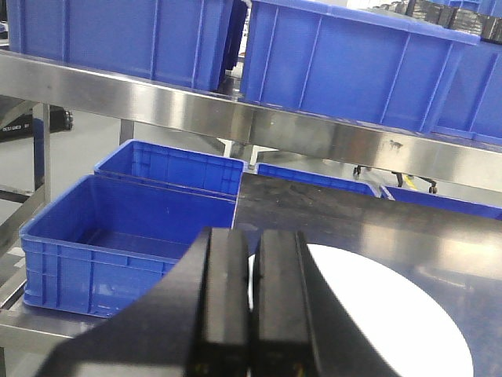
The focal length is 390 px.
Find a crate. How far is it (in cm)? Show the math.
Position in the image: (330, 60)
Endpoints: (247, 45), (451, 80)
Size in the image = √((451 − 247)² + (80 − 45)²) = 207 px
Real size ≈ 29.8 cm
Distance from the camera = focal length × real size ÷ size in the image = 390 × 29.8 ÷ 207 = 56.1 cm
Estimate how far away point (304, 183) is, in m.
0.61
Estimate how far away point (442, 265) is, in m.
0.44
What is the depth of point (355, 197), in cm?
59.4
